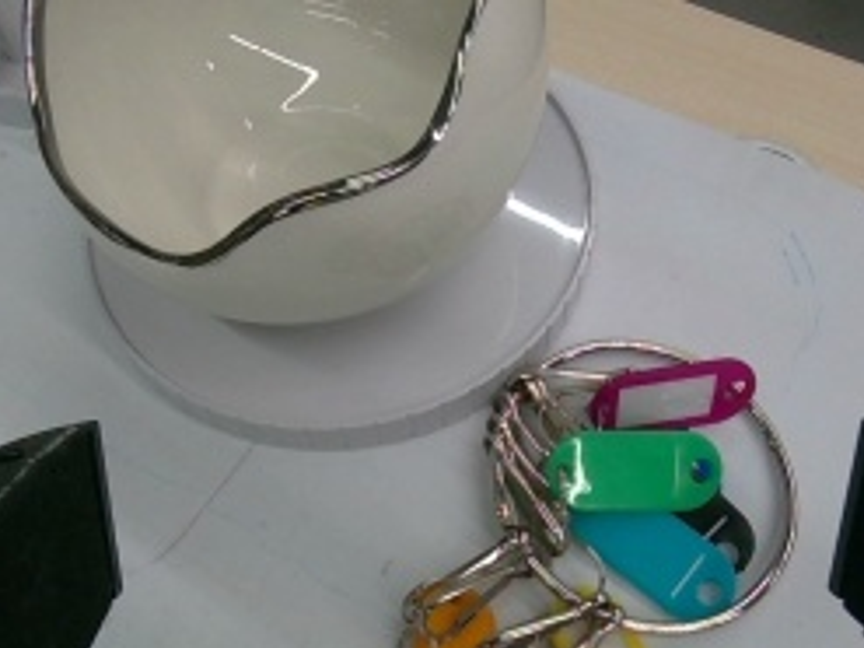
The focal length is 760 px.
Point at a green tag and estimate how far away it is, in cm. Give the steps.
Location: (617, 471)
Edge pixels: (547, 471), (722, 471)
Span in pixels = 722 - 547 = 175 px
Real span ≈ 4.8 cm
Depth = focal length × real span / span in pixels = 760 × 4.8 / 175 = 20.8 cm
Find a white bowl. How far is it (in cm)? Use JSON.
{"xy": [285, 138], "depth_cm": 25.3}
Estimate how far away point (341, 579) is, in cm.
21.4
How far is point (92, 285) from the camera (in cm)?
25.4
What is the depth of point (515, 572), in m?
0.205
